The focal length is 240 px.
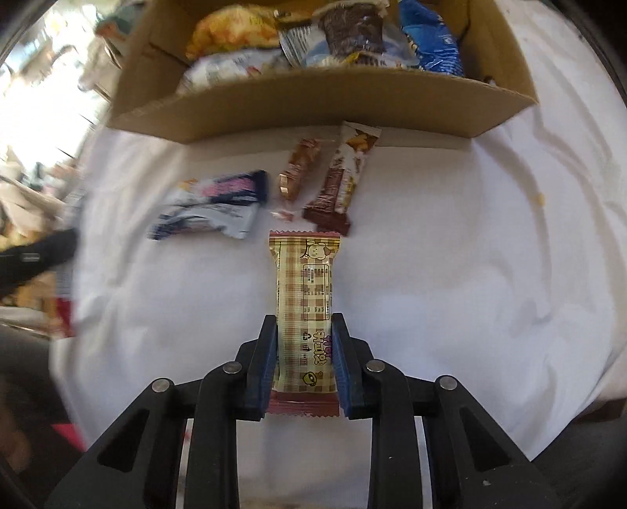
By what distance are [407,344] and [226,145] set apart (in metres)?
0.201

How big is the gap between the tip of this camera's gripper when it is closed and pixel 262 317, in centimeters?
2.9

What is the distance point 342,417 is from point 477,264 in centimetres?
12.0

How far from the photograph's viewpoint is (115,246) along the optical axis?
191mm

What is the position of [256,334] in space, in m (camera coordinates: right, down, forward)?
(-0.028, 0.045, 0.140)

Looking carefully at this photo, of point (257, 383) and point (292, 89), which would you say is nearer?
point (257, 383)

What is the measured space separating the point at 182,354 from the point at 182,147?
18.8 centimetres

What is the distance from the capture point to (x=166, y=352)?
148 millimetres

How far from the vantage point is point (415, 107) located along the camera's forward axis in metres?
0.119

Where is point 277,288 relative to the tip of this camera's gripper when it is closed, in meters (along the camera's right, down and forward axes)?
(-0.014, -0.023, -0.010)

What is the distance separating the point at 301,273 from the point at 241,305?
0.168 ft

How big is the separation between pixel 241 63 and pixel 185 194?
10.9cm

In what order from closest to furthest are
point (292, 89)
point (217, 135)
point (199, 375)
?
point (292, 89) < point (199, 375) < point (217, 135)

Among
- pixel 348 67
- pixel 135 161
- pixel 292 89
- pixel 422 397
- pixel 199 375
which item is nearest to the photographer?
pixel 422 397

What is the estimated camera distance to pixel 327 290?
0.117 metres

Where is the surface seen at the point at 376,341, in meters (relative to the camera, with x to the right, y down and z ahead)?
(0.040, 0.045, 0.124)

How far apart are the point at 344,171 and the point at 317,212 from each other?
3.3cm

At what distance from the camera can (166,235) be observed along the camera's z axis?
0.170 m

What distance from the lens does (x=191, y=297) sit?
6.17 inches

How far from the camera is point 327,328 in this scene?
0.110m

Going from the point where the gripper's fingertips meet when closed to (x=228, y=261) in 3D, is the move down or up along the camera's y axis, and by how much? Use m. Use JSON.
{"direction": "up", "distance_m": 0.036}

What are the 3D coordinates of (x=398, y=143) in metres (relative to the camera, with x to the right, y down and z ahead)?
(0.068, -0.083, 0.149)

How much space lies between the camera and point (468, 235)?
125 millimetres

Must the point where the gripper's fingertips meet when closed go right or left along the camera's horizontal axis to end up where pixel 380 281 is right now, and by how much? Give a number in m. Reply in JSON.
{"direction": "right", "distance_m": 0.043}

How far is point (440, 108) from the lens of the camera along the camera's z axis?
11.2cm

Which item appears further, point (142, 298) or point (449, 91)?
point (142, 298)
